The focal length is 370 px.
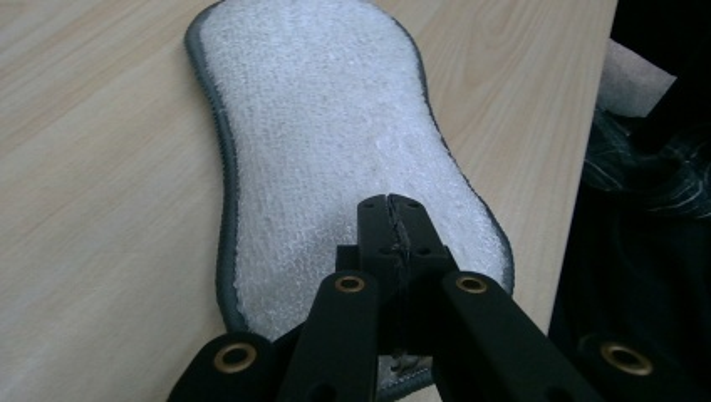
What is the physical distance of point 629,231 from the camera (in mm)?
221

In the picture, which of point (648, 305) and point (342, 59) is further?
point (648, 305)

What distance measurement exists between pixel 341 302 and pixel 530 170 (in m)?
0.143

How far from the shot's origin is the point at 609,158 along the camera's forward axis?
0.276 m

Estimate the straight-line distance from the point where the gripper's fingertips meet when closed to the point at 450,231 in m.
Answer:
0.022

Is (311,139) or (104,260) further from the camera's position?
(311,139)

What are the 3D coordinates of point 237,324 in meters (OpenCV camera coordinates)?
(-0.034, 0.036, 0.105)

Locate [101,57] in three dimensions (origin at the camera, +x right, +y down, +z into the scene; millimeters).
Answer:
(-98, -55, 139)

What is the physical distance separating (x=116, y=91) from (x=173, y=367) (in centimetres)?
10.1

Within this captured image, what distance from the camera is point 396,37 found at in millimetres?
173

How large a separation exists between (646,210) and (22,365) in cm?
29.3

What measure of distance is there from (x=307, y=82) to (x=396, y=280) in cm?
10.1

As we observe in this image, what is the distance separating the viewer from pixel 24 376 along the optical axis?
0.094 metres

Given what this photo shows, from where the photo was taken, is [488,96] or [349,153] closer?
[349,153]

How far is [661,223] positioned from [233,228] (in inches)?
9.53

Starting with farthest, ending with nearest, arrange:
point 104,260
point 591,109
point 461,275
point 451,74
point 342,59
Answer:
point 591,109 → point 451,74 → point 342,59 → point 104,260 → point 461,275

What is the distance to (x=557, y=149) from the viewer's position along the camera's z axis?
186 mm

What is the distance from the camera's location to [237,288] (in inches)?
4.50

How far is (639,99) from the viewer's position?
1.388 metres

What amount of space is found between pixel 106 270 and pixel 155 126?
0.177ft

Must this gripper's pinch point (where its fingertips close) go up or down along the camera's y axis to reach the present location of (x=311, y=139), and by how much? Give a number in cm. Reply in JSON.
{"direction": "up", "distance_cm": 3.1}

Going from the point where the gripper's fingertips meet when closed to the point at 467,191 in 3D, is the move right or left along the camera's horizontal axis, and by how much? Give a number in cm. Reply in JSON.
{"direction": "right", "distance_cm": 3.1}

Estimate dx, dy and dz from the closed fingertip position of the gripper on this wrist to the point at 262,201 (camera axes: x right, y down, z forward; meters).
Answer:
(-0.042, -0.007, 0.013)

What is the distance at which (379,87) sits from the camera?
158 mm

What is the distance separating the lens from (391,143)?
0.139 metres

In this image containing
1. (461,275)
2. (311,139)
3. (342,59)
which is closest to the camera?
(461,275)

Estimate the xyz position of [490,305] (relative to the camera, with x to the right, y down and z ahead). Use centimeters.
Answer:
(2.4, 1.8, 6.4)
